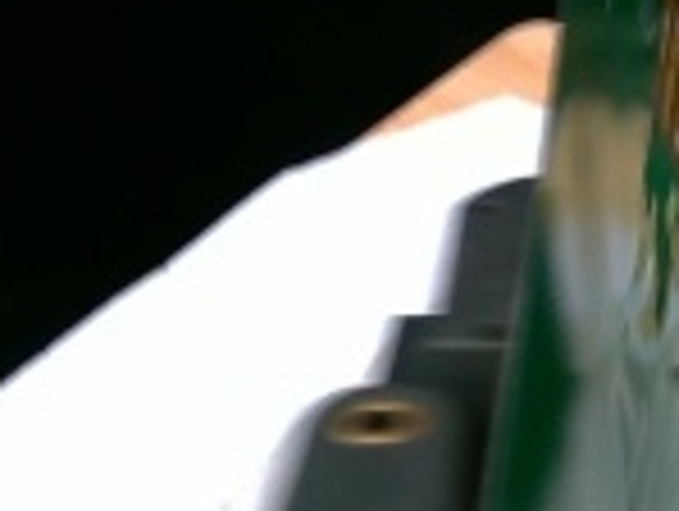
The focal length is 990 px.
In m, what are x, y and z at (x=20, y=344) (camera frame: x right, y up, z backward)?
(-0.396, -0.110, -1.374)

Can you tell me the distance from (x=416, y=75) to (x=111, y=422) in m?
1.084

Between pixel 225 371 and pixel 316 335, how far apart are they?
0.041 meters

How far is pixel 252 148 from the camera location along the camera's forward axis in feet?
4.563

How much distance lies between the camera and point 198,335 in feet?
1.541

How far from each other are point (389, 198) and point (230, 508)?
0.170 metres

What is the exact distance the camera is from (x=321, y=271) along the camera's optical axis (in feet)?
1.529

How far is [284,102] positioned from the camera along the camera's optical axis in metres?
1.381

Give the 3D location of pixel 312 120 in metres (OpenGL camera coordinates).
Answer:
(-0.034, 0.189, -1.413)

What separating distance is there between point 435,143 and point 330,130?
93.8cm

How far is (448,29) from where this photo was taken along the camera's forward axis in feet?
4.747

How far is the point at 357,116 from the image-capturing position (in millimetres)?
1446

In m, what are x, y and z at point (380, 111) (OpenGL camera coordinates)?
(0.063, 0.211, -1.460)

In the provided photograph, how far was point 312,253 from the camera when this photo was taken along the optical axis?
481mm

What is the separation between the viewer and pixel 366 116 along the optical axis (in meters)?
1.451

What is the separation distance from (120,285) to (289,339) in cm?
99.1

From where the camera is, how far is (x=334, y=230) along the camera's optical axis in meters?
0.486

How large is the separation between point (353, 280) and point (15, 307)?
978 mm
